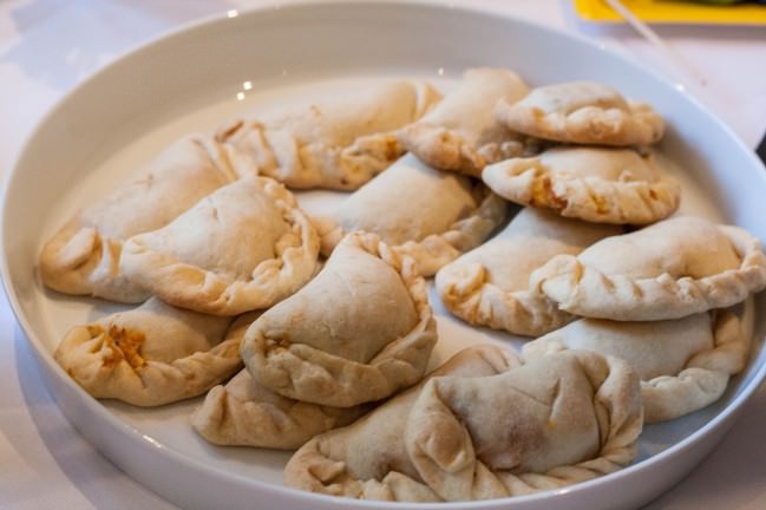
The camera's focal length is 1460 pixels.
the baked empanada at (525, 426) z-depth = 63.3cm.
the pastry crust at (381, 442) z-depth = 64.4cm.
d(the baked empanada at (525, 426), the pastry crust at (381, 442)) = 6.4cm.
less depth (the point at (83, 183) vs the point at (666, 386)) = The point at (666, 386).
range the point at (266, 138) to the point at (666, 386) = 27.6cm.
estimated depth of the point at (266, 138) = 82.4cm.
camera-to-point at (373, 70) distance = 92.2cm.
